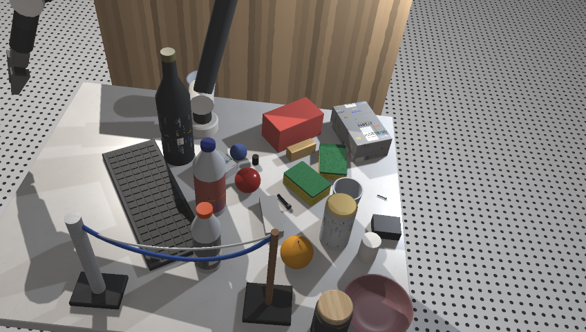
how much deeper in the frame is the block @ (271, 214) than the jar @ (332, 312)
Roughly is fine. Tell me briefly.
Around 25 centimeters deeper.
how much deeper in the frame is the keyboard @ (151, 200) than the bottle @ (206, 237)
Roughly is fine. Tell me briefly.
Around 19 centimeters deeper.
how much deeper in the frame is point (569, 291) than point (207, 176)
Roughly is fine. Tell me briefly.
Around 117 centimeters deeper.
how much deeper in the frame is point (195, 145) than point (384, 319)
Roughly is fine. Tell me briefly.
Around 30 centimeters deeper.
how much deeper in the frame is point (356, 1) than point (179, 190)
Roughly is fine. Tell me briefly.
Around 24 centimeters deeper.
